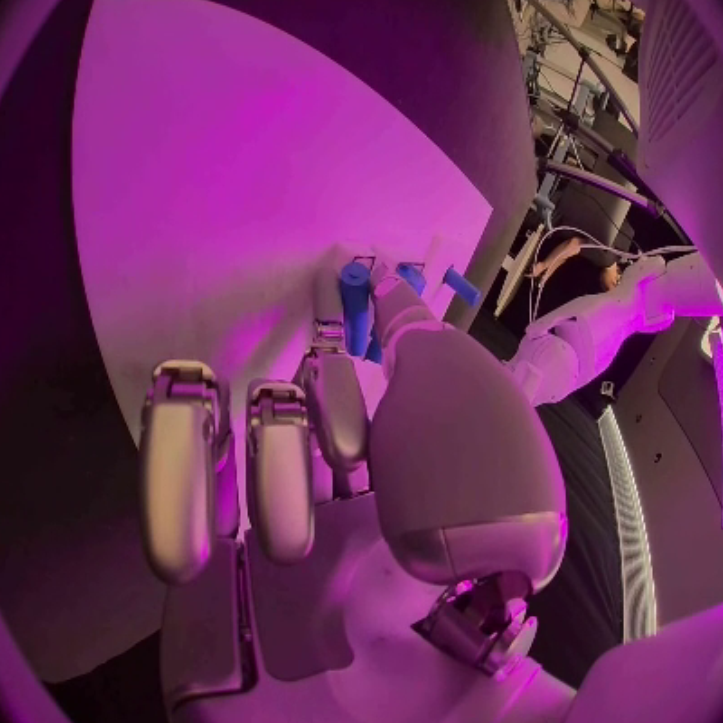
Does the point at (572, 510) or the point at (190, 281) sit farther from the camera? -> the point at (572, 510)
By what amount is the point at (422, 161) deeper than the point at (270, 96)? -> 74 millimetres
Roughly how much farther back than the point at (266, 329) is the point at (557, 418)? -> 1537 millimetres
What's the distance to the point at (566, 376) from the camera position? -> 298 millimetres
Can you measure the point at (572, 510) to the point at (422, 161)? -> 1818 millimetres
